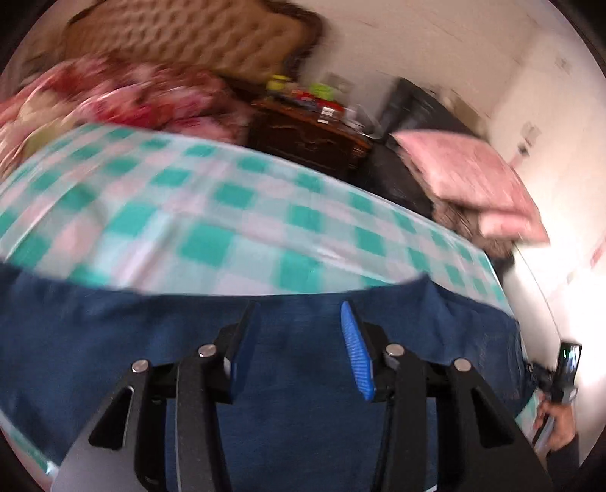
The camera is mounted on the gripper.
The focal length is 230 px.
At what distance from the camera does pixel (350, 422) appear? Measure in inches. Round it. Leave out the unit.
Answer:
7
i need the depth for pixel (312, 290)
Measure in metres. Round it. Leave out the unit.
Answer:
0.27
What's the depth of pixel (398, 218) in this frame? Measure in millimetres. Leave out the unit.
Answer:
486
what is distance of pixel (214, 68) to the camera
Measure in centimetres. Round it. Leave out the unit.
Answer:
97
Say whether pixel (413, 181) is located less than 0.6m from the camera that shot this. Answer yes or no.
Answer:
no
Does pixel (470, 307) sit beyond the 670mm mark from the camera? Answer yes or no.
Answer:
no
